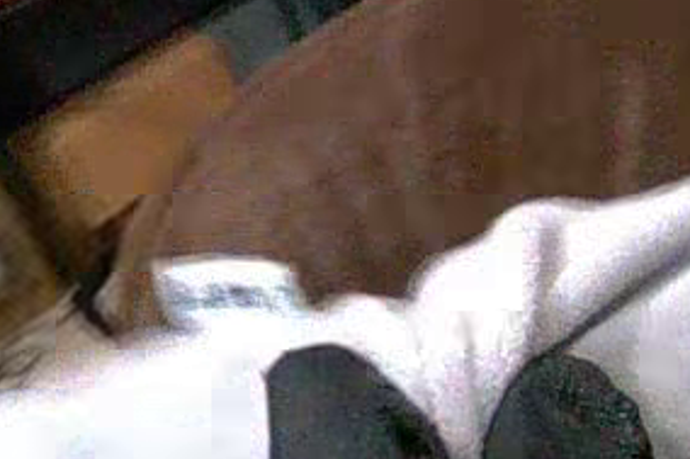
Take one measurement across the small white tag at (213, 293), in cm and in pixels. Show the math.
Actual size ≈ 1.9 cm
Endpoints: (156, 293), (300, 293)
Size in pixels = 300 - 156 = 144 px
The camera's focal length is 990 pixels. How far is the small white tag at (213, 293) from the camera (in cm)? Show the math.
Depth = focal length * actual size / size in pixels = 990 * 1.9 / 144 = 13.1 cm
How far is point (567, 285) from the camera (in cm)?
10.2
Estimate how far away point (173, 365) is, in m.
0.111
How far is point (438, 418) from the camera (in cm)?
9.0
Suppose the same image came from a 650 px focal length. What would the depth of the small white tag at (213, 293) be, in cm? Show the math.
Depth = focal length * actual size / size in pixels = 650 * 1.9 / 144 = 8.6 cm
